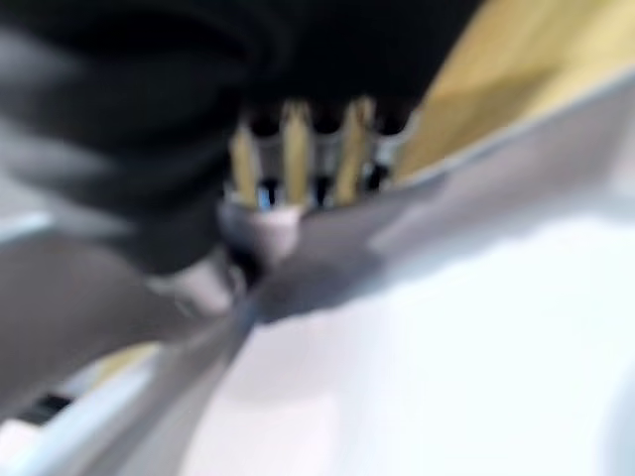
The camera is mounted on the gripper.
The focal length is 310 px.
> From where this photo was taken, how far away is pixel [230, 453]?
The depth is 11.9 cm.
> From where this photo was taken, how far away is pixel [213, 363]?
The depth is 13.5 cm.
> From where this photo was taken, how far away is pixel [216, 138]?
The depth is 6.4 cm.
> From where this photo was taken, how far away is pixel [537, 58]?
The depth is 13.2 cm.
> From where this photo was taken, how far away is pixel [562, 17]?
The depth is 12.7 cm.
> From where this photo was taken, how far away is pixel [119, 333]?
The depth is 11.3 cm.
